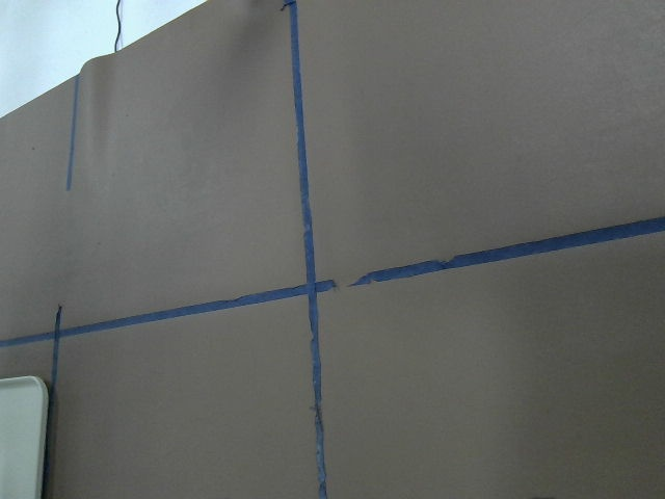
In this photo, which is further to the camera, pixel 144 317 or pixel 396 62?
pixel 144 317

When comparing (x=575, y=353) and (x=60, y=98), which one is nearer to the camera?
(x=575, y=353)

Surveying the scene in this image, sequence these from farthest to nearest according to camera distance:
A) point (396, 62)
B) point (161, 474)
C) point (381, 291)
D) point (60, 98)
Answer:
point (60, 98) → point (161, 474) → point (396, 62) → point (381, 291)

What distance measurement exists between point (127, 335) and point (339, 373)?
0.290 metres

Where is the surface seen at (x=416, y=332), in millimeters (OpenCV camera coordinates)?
(69, 70, 401)

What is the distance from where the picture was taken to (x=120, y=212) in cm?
62.7

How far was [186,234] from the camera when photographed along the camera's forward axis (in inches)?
22.00

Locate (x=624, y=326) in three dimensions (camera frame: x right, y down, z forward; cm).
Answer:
(20.0, 5.4, 33.0)

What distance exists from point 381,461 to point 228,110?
1.349 feet

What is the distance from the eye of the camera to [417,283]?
0.409m

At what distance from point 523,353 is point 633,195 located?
0.138m

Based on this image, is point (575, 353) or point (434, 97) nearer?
point (575, 353)

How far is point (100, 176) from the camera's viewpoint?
66.6cm

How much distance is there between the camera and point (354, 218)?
45.2cm

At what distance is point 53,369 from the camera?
63.1 centimetres

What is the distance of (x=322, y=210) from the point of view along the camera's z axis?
0.472 meters

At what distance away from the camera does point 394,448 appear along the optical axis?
1.281ft

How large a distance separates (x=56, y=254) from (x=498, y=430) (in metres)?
0.621

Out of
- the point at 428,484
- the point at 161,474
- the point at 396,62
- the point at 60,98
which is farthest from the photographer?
the point at 60,98

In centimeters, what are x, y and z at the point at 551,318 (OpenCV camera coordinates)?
(16.0, 5.2, 35.3)

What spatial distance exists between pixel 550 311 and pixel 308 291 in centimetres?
21.3

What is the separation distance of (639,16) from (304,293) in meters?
0.356

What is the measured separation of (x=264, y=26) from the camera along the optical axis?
56.4cm
